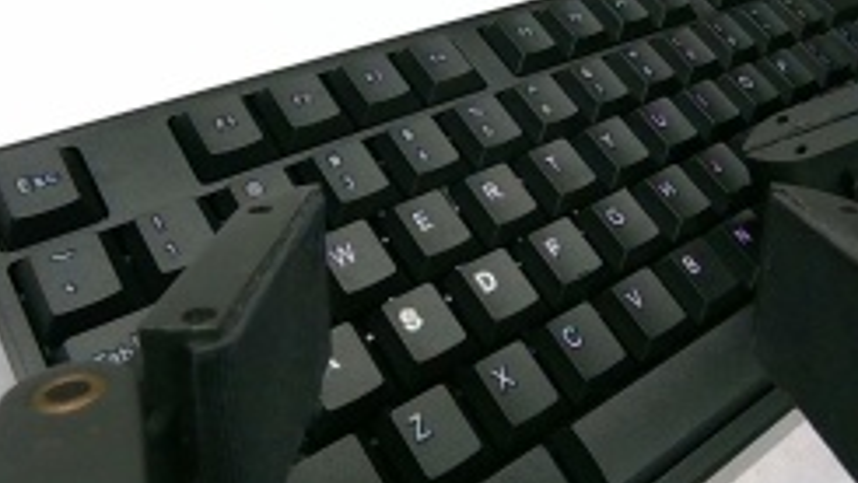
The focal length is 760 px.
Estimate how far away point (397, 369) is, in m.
0.143
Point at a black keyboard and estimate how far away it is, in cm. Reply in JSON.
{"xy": [513, 141], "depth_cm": 18.0}
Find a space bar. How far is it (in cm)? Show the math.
Location: (635, 435)
Edges: (645, 375), (692, 444)
Apparent span = √((692 − 645)² + (444 − 375)²) = 83 px
Physical span ≈ 1.6 cm
Distance = focal length × physical span / apparent span = 760 × 1.6 / 83 = 14.7 cm
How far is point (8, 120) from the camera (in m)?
0.172
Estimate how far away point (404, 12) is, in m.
0.232
